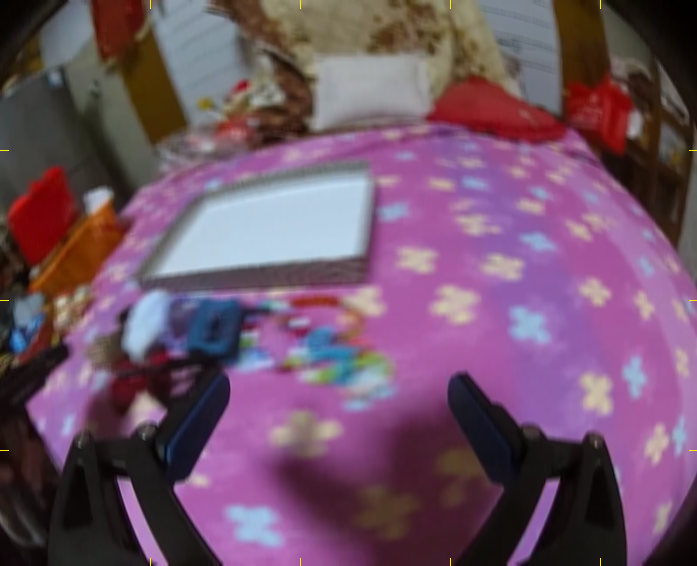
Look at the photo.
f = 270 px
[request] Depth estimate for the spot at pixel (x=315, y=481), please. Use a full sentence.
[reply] Seen from the camera, the spot at pixel (x=315, y=481) lies at a depth of 5.7 in.
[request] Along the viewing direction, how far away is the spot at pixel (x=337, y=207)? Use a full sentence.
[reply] In camera coordinates, the spot at pixel (x=337, y=207) has a depth of 13.9 in.
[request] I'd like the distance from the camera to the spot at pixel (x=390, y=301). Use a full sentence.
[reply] Judging by eye, the spot at pixel (x=390, y=301) is 9.1 in from the camera.
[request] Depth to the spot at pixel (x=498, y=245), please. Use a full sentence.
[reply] In this image, the depth of the spot at pixel (x=498, y=245) is roughly 9.8 in.
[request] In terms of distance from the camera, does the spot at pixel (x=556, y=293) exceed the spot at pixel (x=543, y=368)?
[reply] yes
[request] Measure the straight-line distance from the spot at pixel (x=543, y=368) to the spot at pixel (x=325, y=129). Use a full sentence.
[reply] The distance of the spot at pixel (x=543, y=368) from the spot at pixel (x=325, y=129) is about 35.5 in.
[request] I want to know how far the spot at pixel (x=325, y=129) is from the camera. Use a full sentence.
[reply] The z-distance from the camera to the spot at pixel (x=325, y=129) is 30.4 in.
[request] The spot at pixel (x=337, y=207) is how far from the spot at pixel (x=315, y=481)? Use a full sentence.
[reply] distance from the spot at pixel (x=315, y=481) to the spot at pixel (x=337, y=207) is roughly 12.7 in
